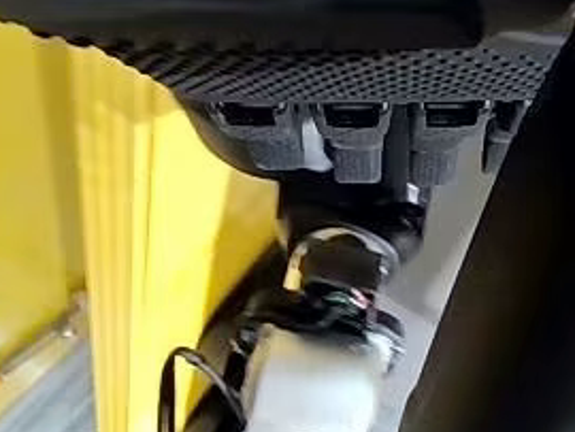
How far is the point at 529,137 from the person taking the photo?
58mm

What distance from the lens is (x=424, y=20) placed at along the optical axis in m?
0.059

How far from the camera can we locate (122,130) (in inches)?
14.39

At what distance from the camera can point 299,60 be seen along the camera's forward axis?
0.288 ft

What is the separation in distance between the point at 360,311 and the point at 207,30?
278mm

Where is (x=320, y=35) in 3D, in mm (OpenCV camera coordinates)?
(3, -18, 66)

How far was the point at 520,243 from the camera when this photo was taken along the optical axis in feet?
0.187

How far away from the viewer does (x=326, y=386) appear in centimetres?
30.6

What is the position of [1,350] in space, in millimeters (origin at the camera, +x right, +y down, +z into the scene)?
(-437, 211, 1103)

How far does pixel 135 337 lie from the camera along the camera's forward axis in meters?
0.531

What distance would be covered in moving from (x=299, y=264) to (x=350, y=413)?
7.8 cm

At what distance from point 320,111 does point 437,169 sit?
0.040 metres

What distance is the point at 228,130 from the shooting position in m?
0.131

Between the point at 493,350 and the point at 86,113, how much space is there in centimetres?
34.6

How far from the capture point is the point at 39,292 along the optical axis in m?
1.096

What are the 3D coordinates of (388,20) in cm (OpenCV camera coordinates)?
(0.9, -1.8, 6.0)

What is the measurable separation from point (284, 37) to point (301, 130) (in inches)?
3.03

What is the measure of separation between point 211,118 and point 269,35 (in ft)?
0.204
